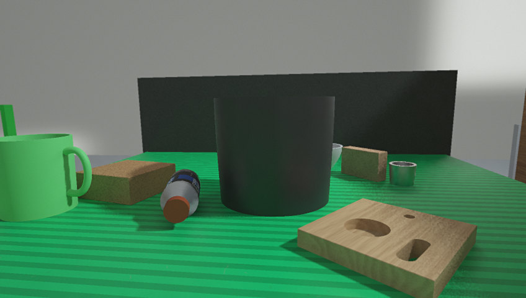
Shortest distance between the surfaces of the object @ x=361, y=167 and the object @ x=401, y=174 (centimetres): 0.8
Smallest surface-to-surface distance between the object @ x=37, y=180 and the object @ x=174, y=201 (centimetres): 10.5
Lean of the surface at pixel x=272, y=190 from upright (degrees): 3
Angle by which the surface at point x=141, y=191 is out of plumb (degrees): 0
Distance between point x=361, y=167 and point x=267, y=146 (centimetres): 28.4
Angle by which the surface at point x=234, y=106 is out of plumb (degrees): 1
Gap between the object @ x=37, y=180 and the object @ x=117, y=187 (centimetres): 0.8
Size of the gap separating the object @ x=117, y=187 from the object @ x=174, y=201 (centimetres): 3.9
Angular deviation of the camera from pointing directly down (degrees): 81
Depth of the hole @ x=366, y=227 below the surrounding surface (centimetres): 1.3
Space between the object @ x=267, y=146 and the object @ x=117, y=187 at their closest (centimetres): 10.3
